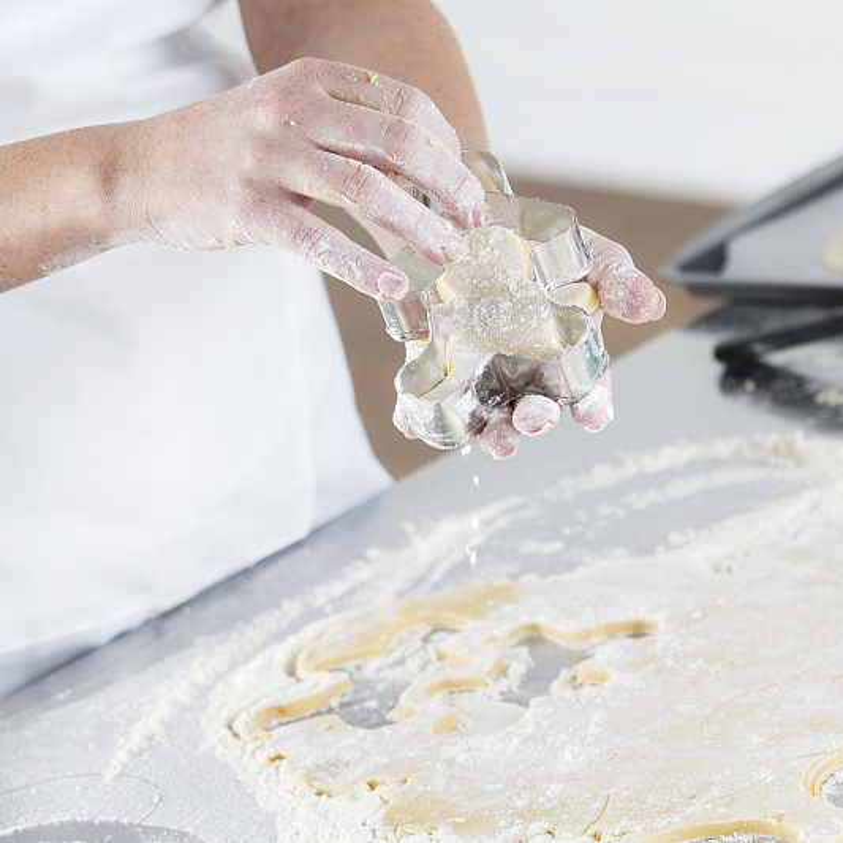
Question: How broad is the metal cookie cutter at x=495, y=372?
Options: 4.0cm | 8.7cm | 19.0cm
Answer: 8.7cm

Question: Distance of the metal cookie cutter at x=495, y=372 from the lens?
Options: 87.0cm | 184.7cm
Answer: 87.0cm

